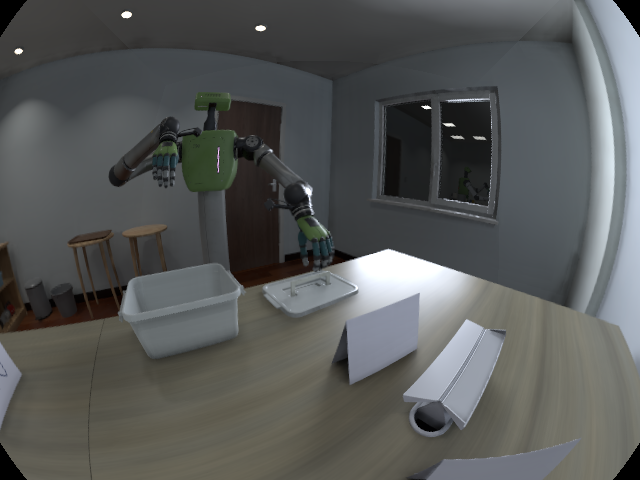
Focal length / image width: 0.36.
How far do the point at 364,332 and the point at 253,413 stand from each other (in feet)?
0.736

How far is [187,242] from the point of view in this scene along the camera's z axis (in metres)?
2.151

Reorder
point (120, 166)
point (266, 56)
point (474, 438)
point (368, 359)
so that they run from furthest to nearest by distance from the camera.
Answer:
point (266, 56), point (120, 166), point (368, 359), point (474, 438)

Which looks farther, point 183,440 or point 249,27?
point 249,27

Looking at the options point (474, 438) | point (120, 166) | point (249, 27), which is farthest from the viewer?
point (249, 27)

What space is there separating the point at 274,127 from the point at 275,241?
141.6 cm

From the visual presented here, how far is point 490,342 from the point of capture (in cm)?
32.8

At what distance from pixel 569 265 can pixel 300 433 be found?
2.165 meters

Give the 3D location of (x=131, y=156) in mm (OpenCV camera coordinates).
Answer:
(-668, -296, 577)

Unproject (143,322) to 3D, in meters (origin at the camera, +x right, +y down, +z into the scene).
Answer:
(-0.313, 0.146, 0.302)

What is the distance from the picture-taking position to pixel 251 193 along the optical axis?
8.216ft

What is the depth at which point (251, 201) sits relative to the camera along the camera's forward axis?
252.8cm

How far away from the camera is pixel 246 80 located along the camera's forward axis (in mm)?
2074

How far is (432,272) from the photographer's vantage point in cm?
83.5

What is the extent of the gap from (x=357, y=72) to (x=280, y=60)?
1.005 metres

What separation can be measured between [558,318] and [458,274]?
45.9 cm

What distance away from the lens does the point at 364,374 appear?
1.163 feet

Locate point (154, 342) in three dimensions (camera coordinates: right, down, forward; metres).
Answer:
(-0.315, 0.195, 0.324)

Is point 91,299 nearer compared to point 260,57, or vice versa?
point 91,299

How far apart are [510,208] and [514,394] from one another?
70.70 inches

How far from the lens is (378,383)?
0.340 metres

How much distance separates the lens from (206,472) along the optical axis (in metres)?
0.154

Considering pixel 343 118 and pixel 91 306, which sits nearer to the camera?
pixel 91 306
